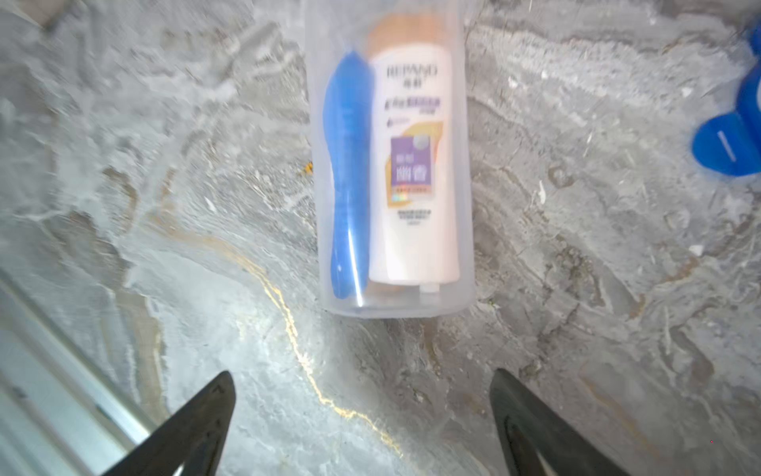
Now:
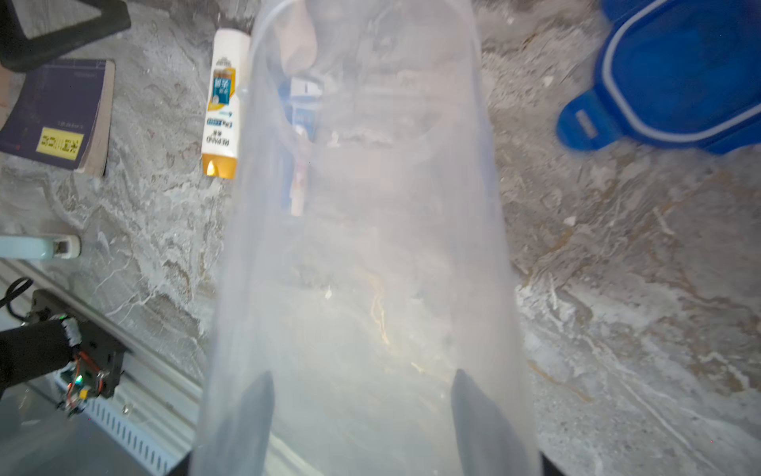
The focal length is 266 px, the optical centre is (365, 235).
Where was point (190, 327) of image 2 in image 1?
[111, 271]
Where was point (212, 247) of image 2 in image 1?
[192, 165]
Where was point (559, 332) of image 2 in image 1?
[670, 386]
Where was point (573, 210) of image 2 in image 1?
[701, 238]
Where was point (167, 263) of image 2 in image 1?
[107, 170]
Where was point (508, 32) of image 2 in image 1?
[649, 32]
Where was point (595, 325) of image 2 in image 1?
[715, 385]
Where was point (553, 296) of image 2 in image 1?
[667, 337]
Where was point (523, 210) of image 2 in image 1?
[642, 224]
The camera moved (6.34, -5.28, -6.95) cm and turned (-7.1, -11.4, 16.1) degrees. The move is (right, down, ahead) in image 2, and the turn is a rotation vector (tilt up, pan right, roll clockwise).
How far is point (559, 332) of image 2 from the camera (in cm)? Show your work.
Same point in image 1: (670, 386)
Lens distortion: small, but non-square pixels can throw off triangulation
Depth ≈ 17.6 cm
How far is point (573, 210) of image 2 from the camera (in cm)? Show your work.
Same point in image 1: (701, 238)
Lens distortion: small
With the camera's turn undone = (701, 238) rotated by (7.1, 11.4, -16.1) degrees = (881, 58)
Disparity in x = 881 - 573 = 308 px
Pixels from centre = 881 - 365 = 516 px
Depth = (focal length * move right - pixels from centre * move ahead) / disparity = (266 * 6.34 - 516 * (-6.95)) / 308 = (1686.44 - (-3586.2)) / 308 = 5272.64 / 308 = 17.1 cm
